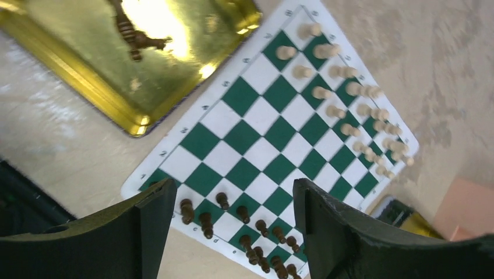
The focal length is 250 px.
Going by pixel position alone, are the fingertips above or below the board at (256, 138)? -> below
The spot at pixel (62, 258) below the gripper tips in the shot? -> yes
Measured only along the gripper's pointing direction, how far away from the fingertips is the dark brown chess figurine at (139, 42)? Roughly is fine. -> approximately 16 cm
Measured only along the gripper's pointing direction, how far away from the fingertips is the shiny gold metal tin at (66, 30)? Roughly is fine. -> approximately 15 cm
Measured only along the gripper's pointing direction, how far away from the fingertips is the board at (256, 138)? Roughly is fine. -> approximately 14 cm
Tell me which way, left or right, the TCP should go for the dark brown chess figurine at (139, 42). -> left
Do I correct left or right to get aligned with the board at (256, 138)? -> right
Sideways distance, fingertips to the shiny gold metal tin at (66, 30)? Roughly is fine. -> left 17 cm
